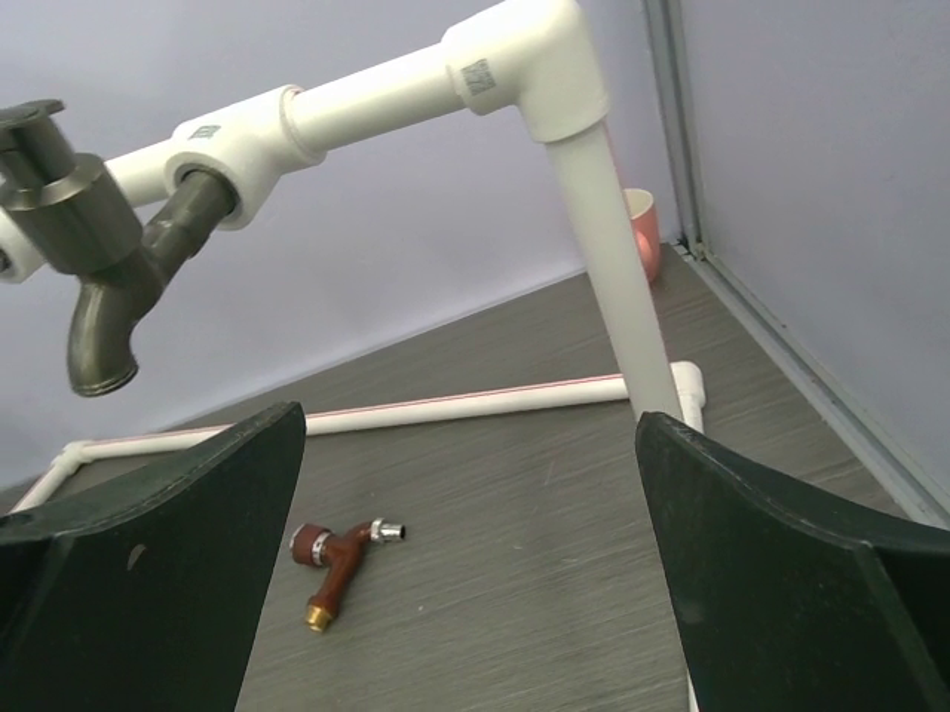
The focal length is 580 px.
<question>Using clock directions with 12 straight ahead, is the copper faucet at <318, 548> nearer 3 o'clock or 9 o'clock for someone behind the camera facing the same way?</question>
<answer>9 o'clock</answer>
<question>In a coordinate system for this image where y increases upward, would the copper faucet at <318, 548> get a higher y value than the silver faucet at <61, 196>?</question>
<answer>no</answer>
